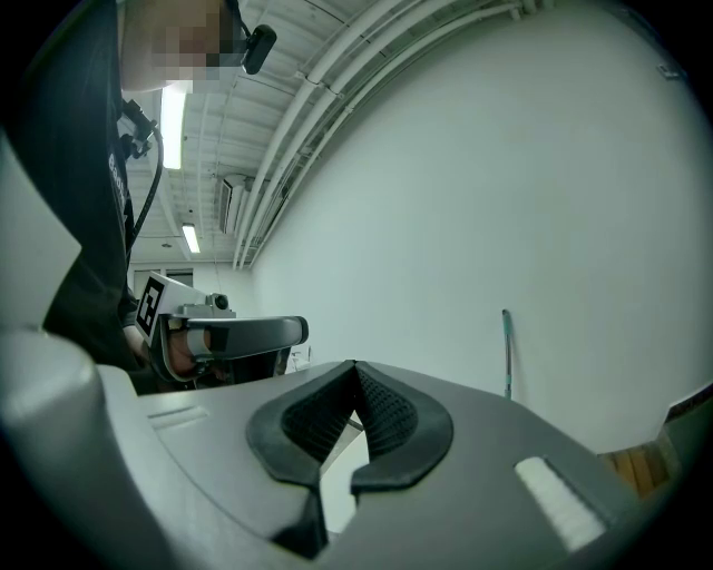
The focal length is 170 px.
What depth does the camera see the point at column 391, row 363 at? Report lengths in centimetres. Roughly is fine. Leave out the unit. 94
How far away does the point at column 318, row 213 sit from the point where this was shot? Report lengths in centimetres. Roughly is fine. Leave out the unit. 147
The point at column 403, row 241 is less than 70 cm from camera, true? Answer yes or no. no
